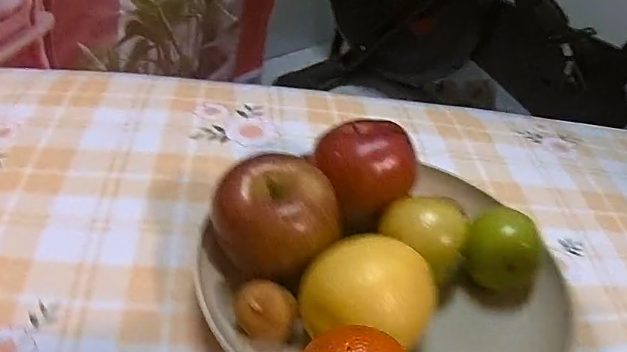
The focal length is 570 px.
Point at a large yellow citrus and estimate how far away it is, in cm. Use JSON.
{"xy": [370, 280], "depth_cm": 23.3}
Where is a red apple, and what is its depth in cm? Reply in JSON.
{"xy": [274, 216], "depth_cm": 25.2}
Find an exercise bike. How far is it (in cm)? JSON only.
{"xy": [417, 7], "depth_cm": 129.9}
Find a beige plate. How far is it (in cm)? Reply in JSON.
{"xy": [493, 345], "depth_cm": 28.5}
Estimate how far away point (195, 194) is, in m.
0.336
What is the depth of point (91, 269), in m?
0.275
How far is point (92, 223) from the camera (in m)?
0.299
